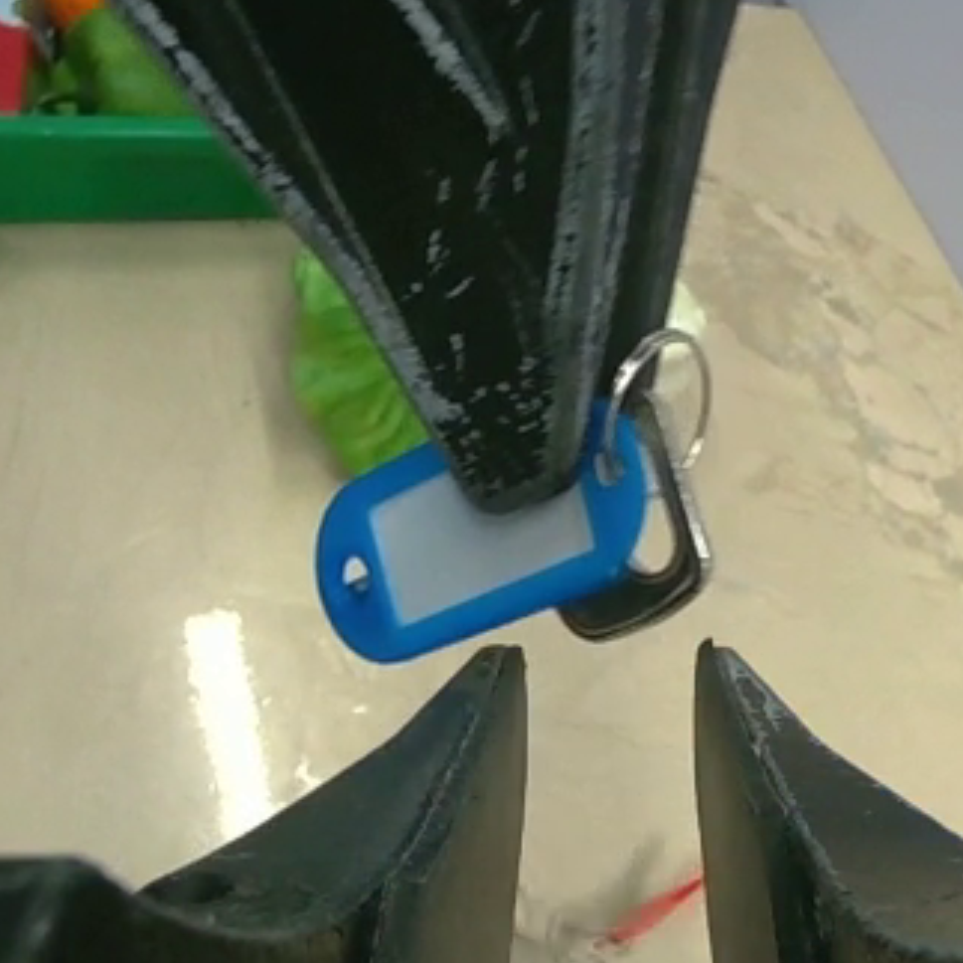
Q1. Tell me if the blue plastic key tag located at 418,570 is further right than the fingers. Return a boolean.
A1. False

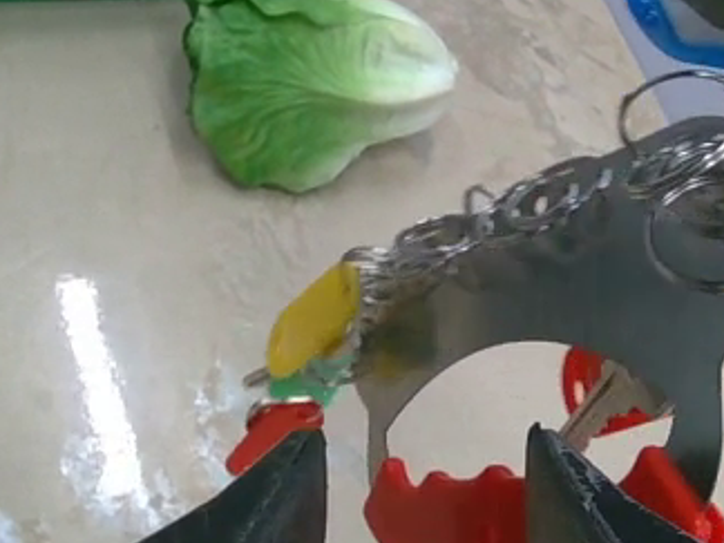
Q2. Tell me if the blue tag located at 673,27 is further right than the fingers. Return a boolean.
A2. True

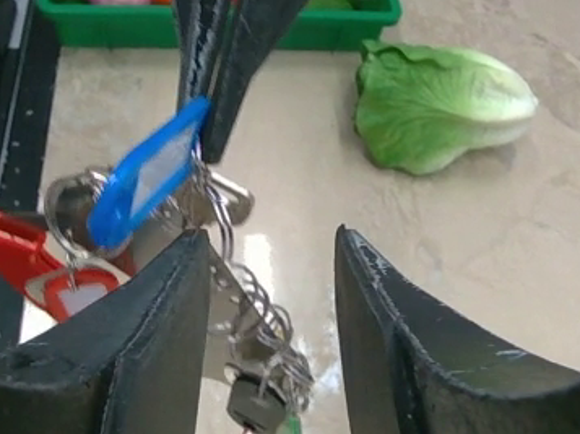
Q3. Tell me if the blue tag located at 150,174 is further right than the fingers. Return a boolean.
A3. False

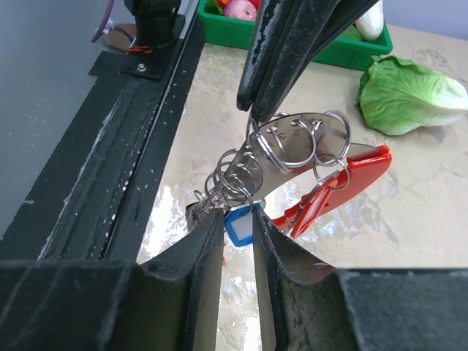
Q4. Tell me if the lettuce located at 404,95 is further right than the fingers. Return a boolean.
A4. True

